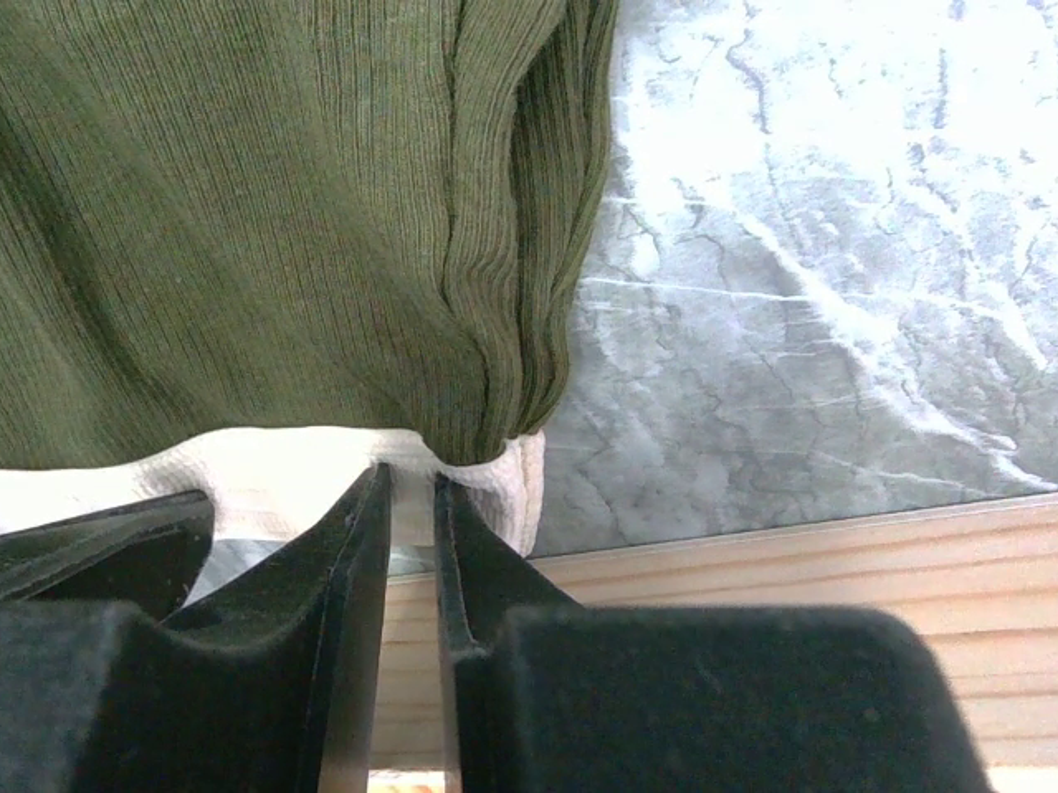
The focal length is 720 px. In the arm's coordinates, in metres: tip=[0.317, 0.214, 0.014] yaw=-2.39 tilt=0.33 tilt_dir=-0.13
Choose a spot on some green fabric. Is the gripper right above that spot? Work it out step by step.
Green fabric: at (184, 218)
Going straight down, the gripper lands at: (417, 462)
Gap right in the image ~ -0.033 m
Gap up in the image ~ 0.058 m
Image right, in the arm's axes = (cos(yaw), sin(yaw)) = (cos(-2.39), sin(-2.39)) = (-0.731, -0.683)
Image up, in the arm's axes = (-sin(yaw), cos(yaw)) = (0.683, -0.731)
Move = gap right * image right + gap up * image up = -0.033 * (-0.731, -0.683) + 0.058 * (0.683, -0.731) = (0.064, -0.020) m
Target = tip + move = (0.317, 0.214) + (0.064, -0.020) = (0.381, 0.194) m
Length of the move = sqrt(0.064**2 + (-0.020)**2) = 0.067 m
Lined up (within 0.02 m)? 0.067 >= 0.02, so no
